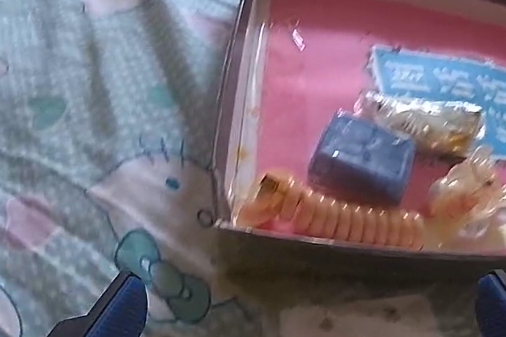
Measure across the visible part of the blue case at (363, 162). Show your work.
True span: about 4.2 cm
Endpoints: (317, 144), (408, 181)
Span in the image = sqrt((408 - 317)^2 + (181 - 144)^2) = 98 px
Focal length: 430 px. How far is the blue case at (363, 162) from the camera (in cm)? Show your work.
Depth = focal length * true span / span in the image = 430 * 4.2 / 98 = 18.4 cm
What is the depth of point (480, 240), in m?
0.196
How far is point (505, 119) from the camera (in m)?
0.251
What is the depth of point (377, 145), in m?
0.189
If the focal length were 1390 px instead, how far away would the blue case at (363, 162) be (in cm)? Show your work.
Depth = focal length * true span / span in the image = 1390 * 4.2 / 98 = 59.6 cm
